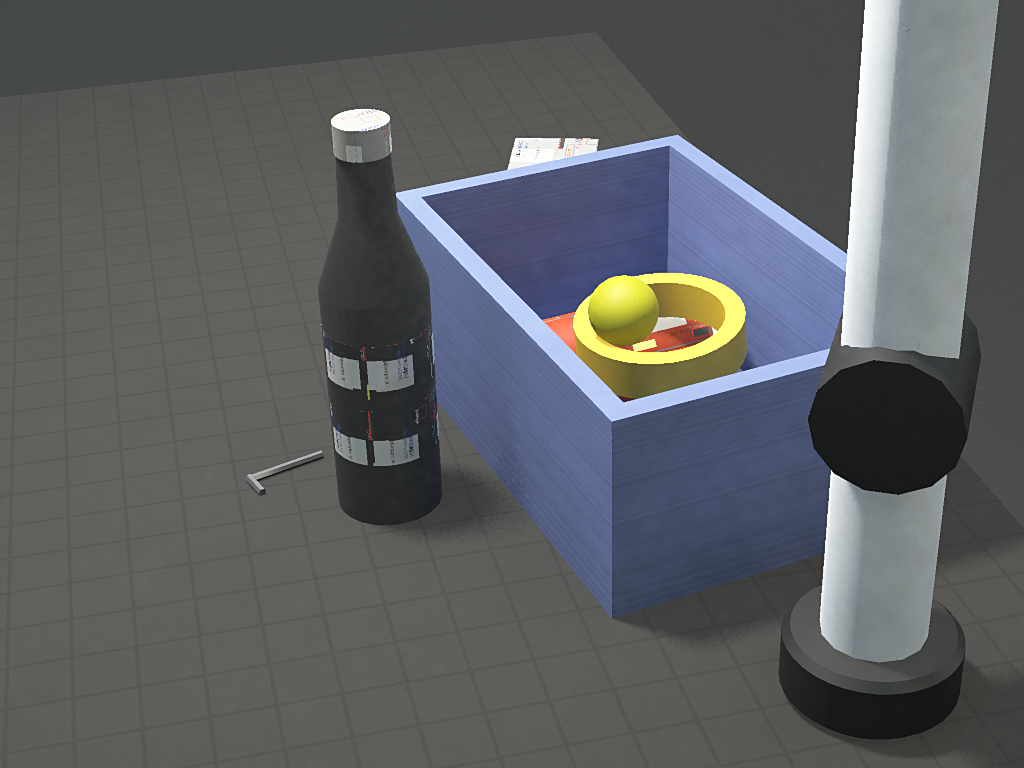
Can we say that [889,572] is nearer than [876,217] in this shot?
No

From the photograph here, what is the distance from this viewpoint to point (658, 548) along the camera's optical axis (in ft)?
2.887

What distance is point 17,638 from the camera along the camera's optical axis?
890 millimetres

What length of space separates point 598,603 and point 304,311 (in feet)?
1.261

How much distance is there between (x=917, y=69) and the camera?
0.655 m

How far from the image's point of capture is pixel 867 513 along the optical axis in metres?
0.761

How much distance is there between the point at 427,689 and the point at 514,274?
351 millimetres

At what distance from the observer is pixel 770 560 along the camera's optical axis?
918 millimetres

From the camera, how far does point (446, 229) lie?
3.344 ft

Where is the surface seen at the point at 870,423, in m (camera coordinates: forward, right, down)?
(0.725, 0.151, 0.017)

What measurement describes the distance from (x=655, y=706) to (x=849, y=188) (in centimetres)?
229.0

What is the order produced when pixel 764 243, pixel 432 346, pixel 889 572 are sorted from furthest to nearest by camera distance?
pixel 764 243
pixel 432 346
pixel 889 572

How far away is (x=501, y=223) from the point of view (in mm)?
1093

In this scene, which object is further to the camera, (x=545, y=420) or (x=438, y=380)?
(x=438, y=380)

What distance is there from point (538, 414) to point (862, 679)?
0.229 metres

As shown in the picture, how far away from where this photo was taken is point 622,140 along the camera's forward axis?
1.437m

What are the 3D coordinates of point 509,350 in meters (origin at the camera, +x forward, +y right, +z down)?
(0.938, -0.001, -0.018)

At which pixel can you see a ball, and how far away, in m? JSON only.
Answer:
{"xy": [623, 310], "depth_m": 0.948}
